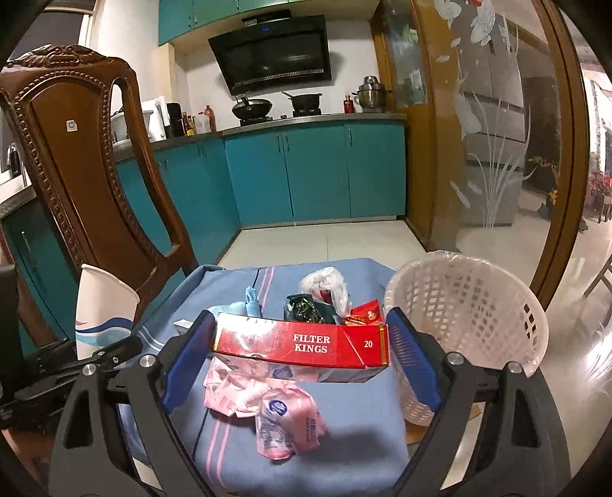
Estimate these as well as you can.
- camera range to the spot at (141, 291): 0.34 meters
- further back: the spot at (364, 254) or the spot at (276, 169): The spot at (276, 169)
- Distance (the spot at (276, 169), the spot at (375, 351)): 1.61 meters
